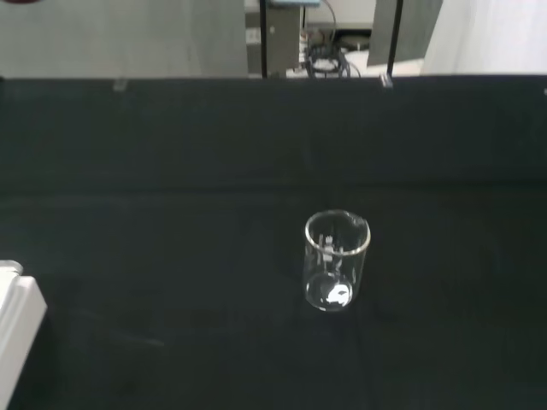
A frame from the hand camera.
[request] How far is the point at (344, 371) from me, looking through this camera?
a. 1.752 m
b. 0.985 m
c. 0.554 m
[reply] c
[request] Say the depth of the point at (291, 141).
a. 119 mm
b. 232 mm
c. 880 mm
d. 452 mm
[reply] c
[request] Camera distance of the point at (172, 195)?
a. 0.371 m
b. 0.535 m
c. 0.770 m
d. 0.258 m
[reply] c
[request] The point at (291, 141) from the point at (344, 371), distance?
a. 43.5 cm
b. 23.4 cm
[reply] a
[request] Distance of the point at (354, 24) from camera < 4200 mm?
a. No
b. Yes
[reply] b
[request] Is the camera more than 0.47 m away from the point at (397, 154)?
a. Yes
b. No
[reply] a
